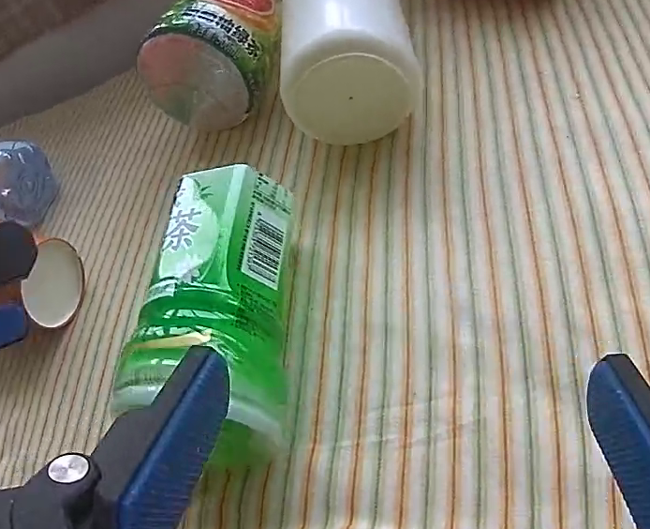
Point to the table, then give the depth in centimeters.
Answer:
[633, 204], 21.6 centimeters

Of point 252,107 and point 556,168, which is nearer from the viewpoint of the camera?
point 556,168

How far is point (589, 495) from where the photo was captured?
0.17 meters

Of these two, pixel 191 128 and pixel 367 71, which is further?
pixel 191 128

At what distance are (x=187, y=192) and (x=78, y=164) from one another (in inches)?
9.34

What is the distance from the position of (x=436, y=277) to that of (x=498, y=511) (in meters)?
0.10

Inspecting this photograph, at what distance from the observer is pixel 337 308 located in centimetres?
25.2

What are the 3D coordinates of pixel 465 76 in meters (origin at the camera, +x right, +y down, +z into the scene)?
(0.077, -0.104, 0.303)

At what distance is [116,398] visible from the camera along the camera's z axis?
19.6 centimetres

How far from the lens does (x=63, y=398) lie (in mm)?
292

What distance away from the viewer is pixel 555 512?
0.554 feet

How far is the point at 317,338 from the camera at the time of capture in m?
0.25

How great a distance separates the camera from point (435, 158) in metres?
0.28

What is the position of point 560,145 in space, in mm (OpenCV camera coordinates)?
(110, -54, 250)

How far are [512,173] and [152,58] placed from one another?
0.22 meters

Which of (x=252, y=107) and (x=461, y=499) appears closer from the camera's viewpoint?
(x=461, y=499)

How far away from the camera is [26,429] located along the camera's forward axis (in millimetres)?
291

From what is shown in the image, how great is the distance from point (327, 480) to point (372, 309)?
0.247 ft
